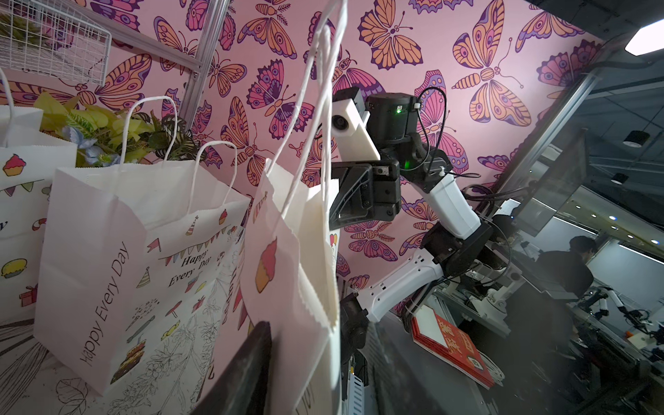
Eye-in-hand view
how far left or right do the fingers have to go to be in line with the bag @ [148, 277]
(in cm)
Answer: 21.2 left
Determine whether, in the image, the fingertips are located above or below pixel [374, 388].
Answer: above
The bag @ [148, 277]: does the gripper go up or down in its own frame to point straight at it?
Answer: down
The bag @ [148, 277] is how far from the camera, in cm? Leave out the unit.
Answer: 28.7
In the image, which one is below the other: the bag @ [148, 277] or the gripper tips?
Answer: the gripper tips
